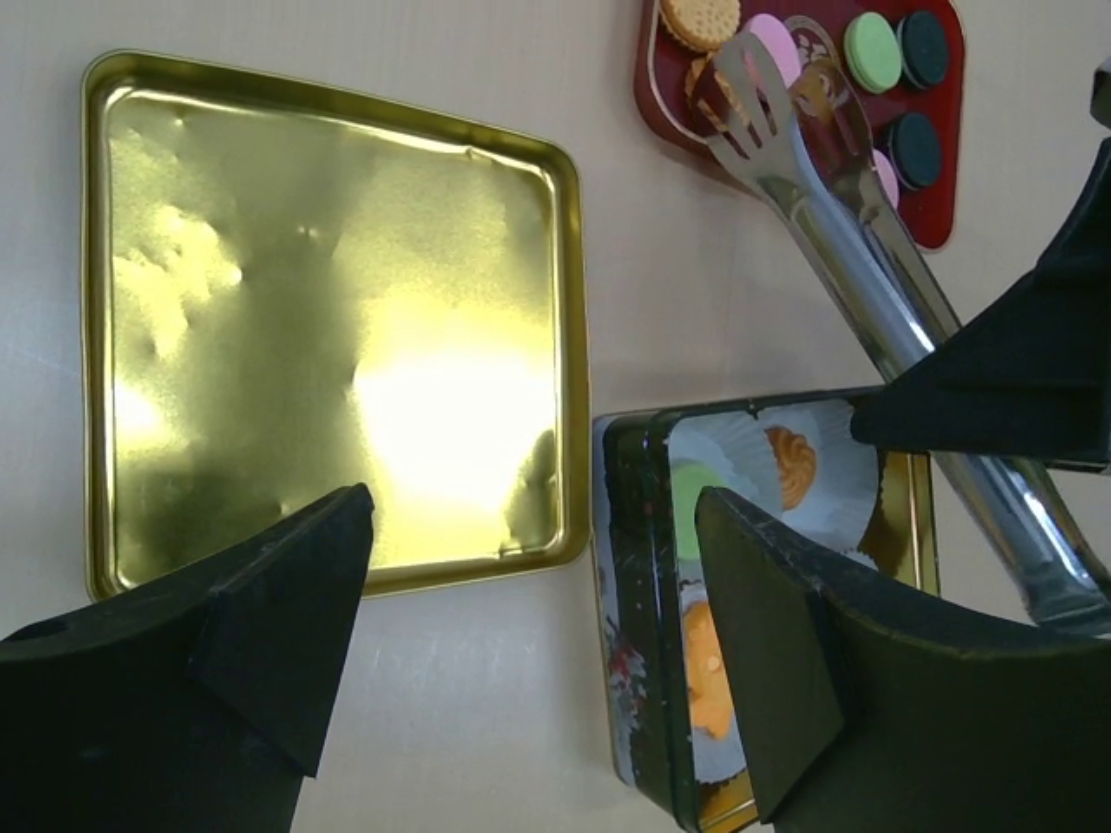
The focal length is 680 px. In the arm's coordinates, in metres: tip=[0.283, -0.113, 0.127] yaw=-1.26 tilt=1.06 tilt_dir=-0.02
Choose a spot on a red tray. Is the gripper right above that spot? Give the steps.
Red tray: pixel (653, 56)
Where the gripper would land: (385, 493)
Gap right in the picture ≈ 0.110 m
Gap up in the picture ≈ 0.192 m
Picture right, in the arm's axes = (cos(yaw), sin(yaw)) = (cos(-1.26), sin(-1.26)) = (0.306, -0.952)
Picture up, in the arm's axes = (-sin(yaw), cos(yaw)) = (0.952, 0.306)
Move = gap right × picture right + gap up × picture up = 0.110 × (0.306, -0.952) + 0.192 × (0.952, 0.306) = (0.216, -0.046) m
New position = tip + move = (0.283, -0.113) + (0.216, -0.046) = (0.499, -0.159) m
Distance to move = √(0.216² + (-0.046)²) = 0.221 m
Lined up (within 0.02 m)? 0.221 ≥ 0.02, so no
